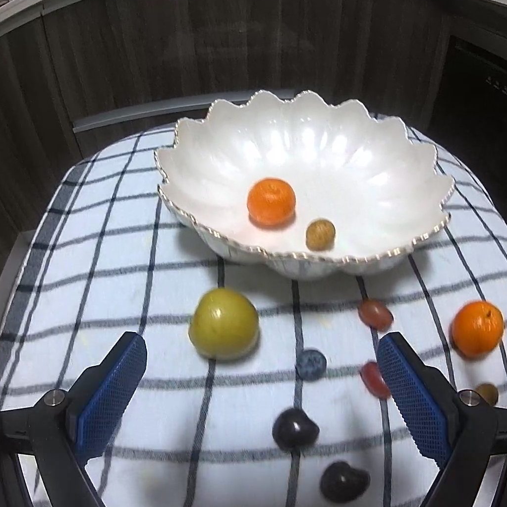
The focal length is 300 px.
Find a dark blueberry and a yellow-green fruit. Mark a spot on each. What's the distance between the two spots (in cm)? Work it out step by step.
Dark blueberry: pixel (310, 364), depth ≈ 19.0 cm
Yellow-green fruit: pixel (225, 324), depth ≈ 18.1 cm
Offset across the image ≈ 6.2 cm
Depth offset = 19.0 − 18.1 = 0.9 cm
Total distance = √(offset across the image² + depth offset²) = √(6.2² + 0.9²) = 6.3 cm
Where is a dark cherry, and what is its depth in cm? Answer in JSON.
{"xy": [294, 431], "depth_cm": 15.3}
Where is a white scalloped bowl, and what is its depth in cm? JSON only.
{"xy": [354, 169], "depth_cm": 34.7}
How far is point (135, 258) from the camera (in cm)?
26.5
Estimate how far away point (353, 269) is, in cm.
20.6
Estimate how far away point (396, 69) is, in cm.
64.0
